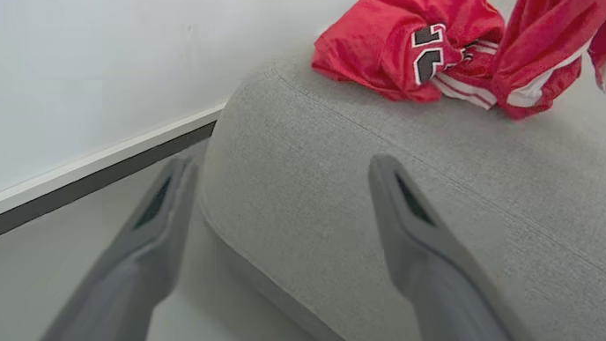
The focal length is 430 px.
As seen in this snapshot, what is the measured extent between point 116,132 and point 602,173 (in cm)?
61.0

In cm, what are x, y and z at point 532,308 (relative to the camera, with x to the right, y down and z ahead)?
(18.6, 11.2, 36.7)

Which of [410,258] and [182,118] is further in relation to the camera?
[182,118]

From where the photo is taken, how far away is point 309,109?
42.8 centimetres

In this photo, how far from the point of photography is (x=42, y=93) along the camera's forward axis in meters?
0.487

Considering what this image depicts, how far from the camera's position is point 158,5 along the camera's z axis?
22.07 inches

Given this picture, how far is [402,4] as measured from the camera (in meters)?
0.431

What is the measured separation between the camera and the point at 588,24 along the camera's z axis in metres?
0.339

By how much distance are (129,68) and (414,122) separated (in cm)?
40.1

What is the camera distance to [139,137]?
0.688m

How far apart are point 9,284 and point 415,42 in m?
0.543

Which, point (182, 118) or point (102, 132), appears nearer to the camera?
point (102, 132)

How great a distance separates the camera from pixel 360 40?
404 millimetres

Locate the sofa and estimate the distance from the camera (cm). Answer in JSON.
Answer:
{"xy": [501, 220], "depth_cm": 37.7}

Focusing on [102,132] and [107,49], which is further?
[102,132]

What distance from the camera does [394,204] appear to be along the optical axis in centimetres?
8.9

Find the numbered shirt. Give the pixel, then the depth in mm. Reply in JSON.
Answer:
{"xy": [395, 40], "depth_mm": 410}

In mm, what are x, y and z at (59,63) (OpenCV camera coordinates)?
(-291, -127, 483)

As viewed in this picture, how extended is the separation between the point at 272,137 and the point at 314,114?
0.050m
